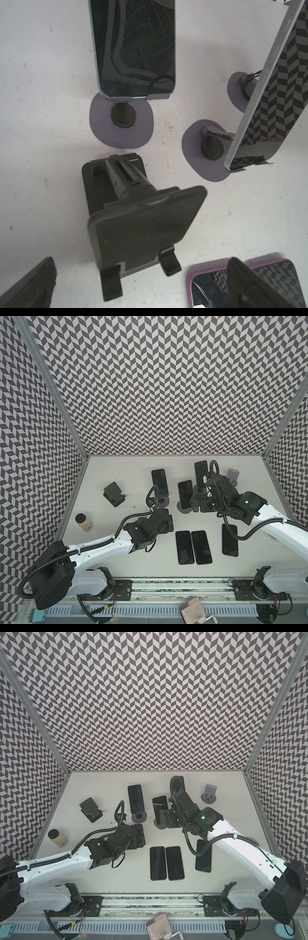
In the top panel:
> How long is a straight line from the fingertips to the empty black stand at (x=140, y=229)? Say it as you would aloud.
Two centimetres.
